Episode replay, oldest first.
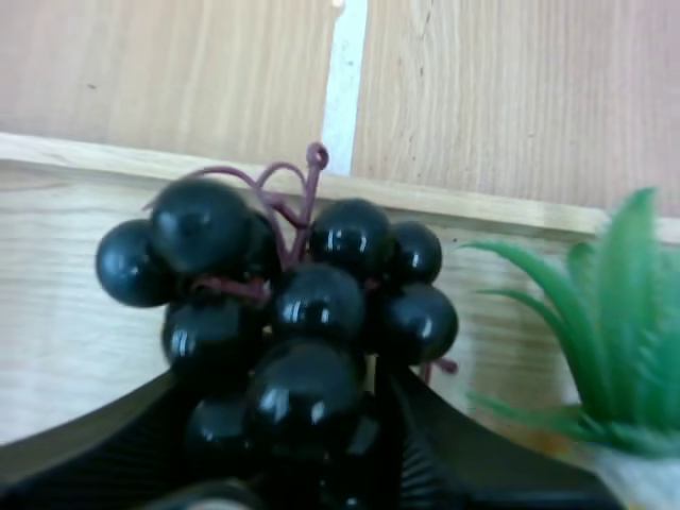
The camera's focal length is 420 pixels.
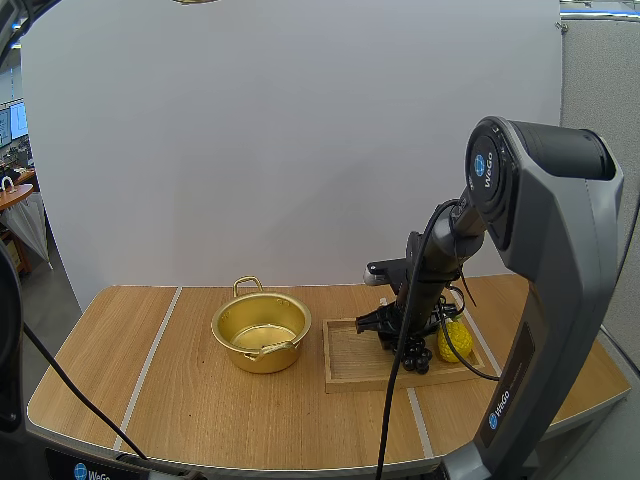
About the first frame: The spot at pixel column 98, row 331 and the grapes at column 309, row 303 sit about 9 cm from each other.
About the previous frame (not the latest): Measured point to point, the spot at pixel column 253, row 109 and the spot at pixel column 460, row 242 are 10 cm apart.
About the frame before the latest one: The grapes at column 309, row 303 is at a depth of 9 cm.
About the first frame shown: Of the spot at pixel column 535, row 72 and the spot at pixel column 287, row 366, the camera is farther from the spot at pixel column 535, row 72.
